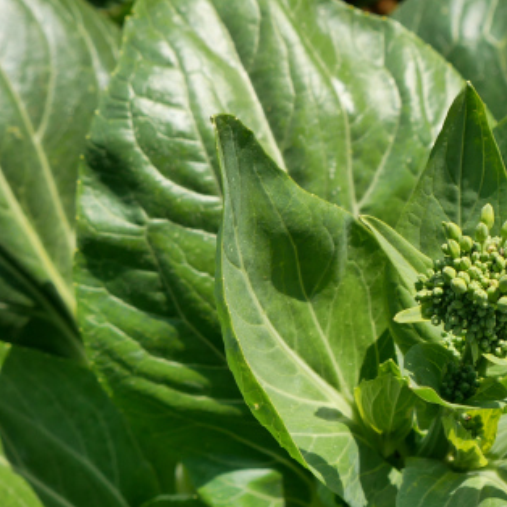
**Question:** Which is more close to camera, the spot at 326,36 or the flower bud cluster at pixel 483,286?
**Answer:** the flower bud cluster at pixel 483,286

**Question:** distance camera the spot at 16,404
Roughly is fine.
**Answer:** about 16 in

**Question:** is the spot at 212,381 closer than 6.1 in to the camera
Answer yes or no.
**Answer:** no

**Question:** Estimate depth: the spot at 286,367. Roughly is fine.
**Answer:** about 13 in

